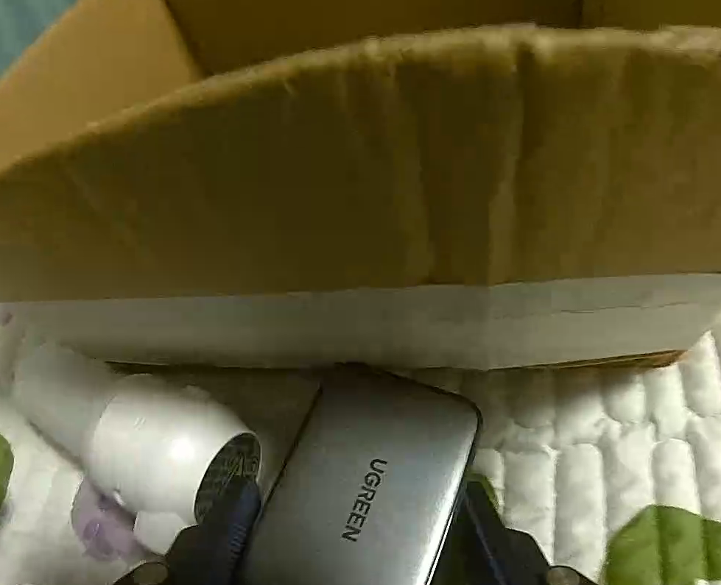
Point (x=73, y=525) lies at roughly 122 mm from the camera.
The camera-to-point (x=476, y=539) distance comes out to 85 mm.
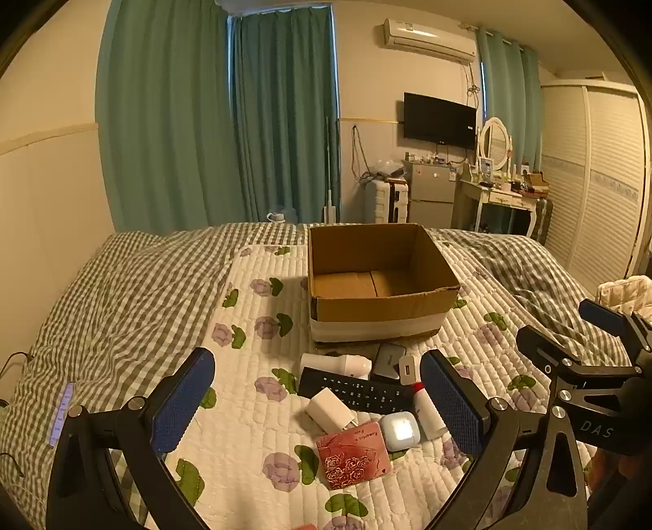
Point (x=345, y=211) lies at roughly 2281 mm from the camera.
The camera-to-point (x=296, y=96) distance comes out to 1771 mm.
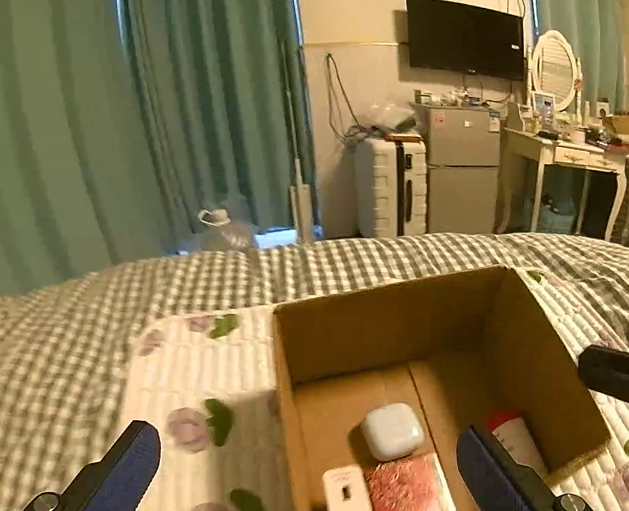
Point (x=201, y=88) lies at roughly 1892 mm from the camera.
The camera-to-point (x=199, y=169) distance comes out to 2074 mm.
